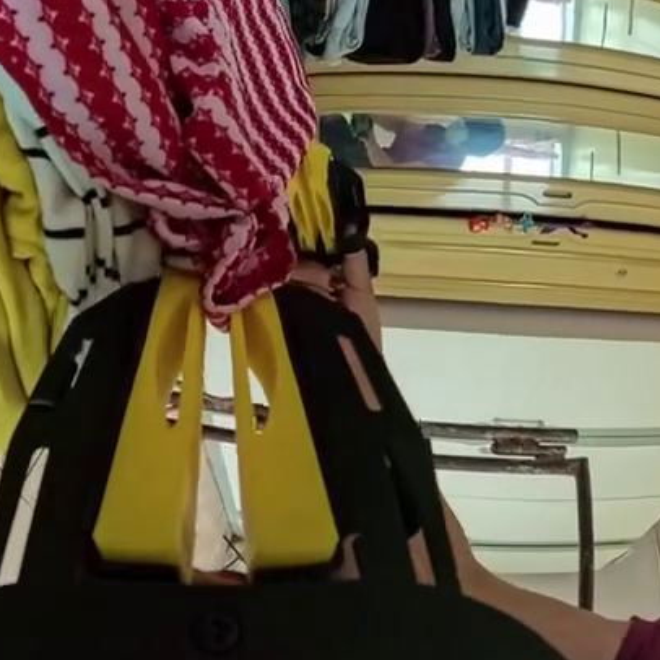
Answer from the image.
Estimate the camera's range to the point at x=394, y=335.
around 1748 mm
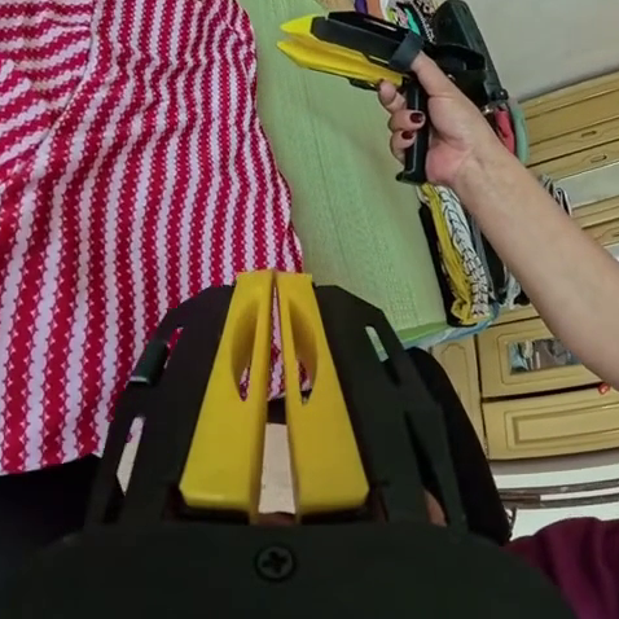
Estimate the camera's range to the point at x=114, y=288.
around 211 mm
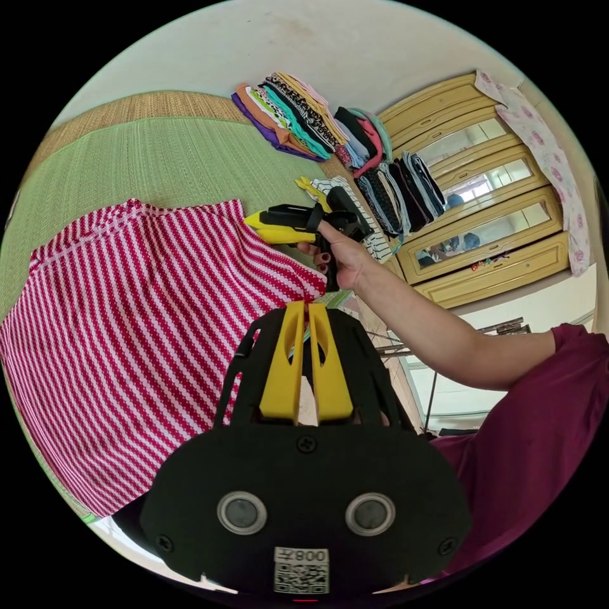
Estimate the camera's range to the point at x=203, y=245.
around 296 mm
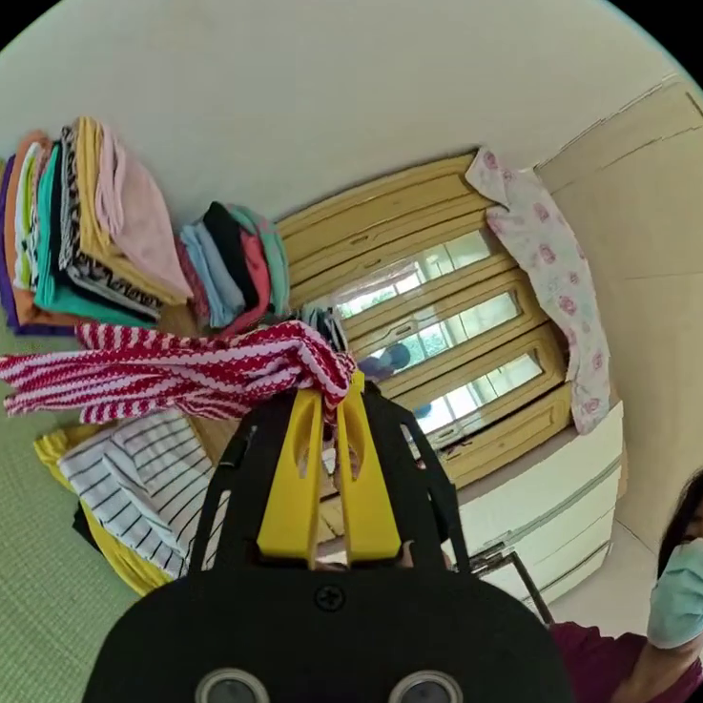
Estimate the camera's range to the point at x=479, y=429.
around 1529 mm
